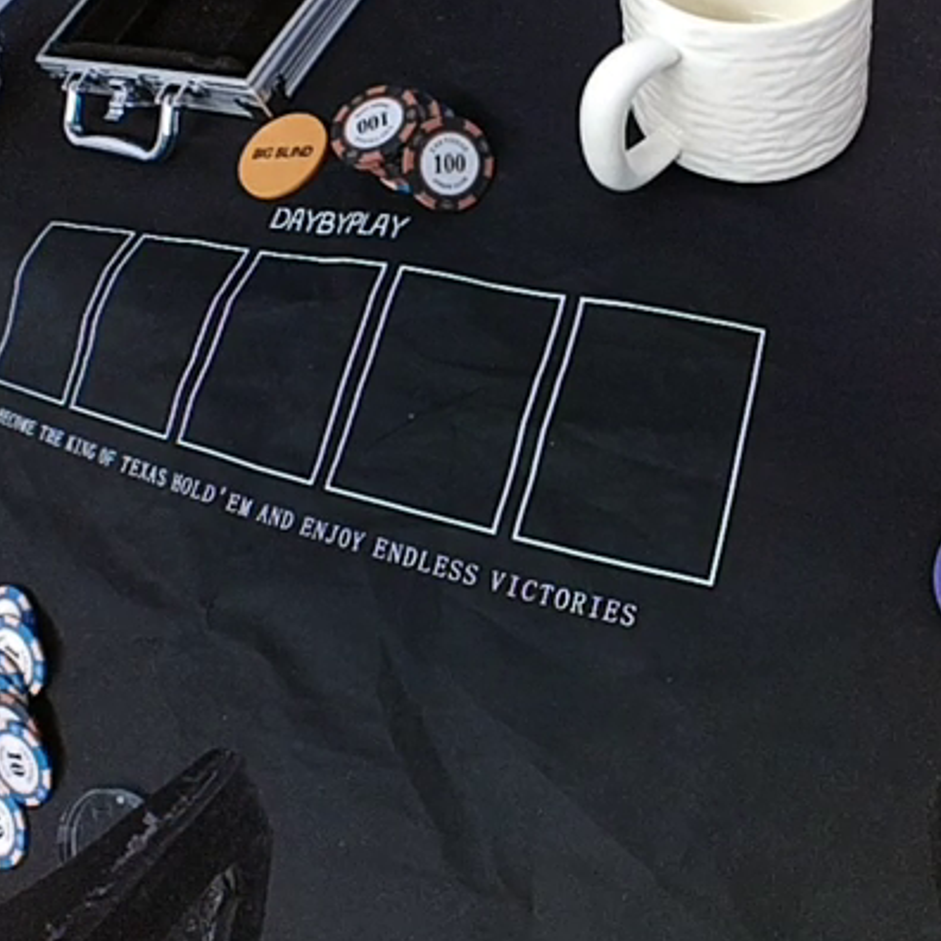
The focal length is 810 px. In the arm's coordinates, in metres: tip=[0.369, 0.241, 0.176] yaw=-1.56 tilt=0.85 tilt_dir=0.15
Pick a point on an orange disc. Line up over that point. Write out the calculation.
Orange disc: pixel (281, 158)
Spot straight below the gripper: (676, 743)
Gap right in the picture: about -0.172 m
Gap up in the picture: about 0.255 m
Picture right, in the arm's axes = (cos(yaw), sin(yaw)) = (cos(-1.56), sin(-1.56)) = (0.011, -1.000)
Picture up, in the arm's axes = (-sin(yaw), cos(yaw)) = (1.000, 0.011)
Move = gap right * picture right + gap up * picture up = -0.172 * (0.011, -1.000) + 0.255 * (1.000, 0.011) = (0.253, 0.175) m
Goal = tip + move = (0.369, 0.241) + (0.253, 0.175) = (0.622, 0.416) m
Length of the move = sqrt(0.253^2 + 0.175^2) = 0.308 m
Lined up before moving (within 0.02 m)? 0.308 >= 0.02, so no
